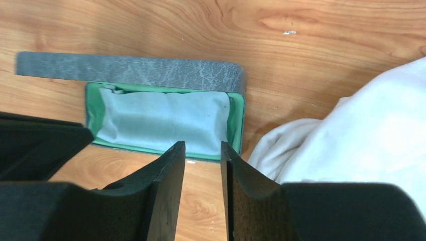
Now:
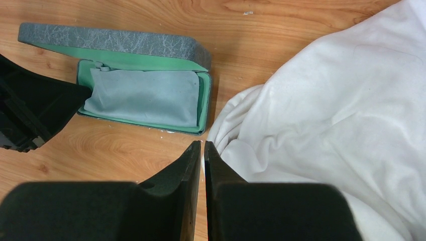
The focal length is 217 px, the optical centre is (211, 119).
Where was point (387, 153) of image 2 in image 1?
out of view
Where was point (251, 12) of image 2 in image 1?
[294, 31]
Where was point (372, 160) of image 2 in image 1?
out of view
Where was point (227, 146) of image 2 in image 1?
hidden
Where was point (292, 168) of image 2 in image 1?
hidden
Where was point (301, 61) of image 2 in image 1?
[361, 104]
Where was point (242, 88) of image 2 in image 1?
[279, 120]
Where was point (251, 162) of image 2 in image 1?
hidden
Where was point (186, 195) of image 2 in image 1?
on the gripper
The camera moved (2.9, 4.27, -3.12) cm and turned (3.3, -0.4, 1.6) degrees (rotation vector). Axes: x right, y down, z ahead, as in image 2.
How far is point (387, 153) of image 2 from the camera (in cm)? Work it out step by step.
Match in image 1: out of view, so can't triangulate
Estimated depth ≈ 17.6 cm
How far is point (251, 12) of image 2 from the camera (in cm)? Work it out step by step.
Match in image 1: (294, 31)
Lens distortion: small
Without the rotation = (294, 31) rotated by (-3.3, 0.4, -1.6) degrees = (292, 43)
Disparity in x = 292 - 251 = 41 px
Pixels from centre = 292 - 211 = 81 px
Depth = (focal length × move right - pixels from centre × move ahead) / disparity = (217 × 2.9 - 81 × (-3.12)) / 41 = (629.3 - (-252.72)) / 41 = 882.02 / 41 = 21.5 cm
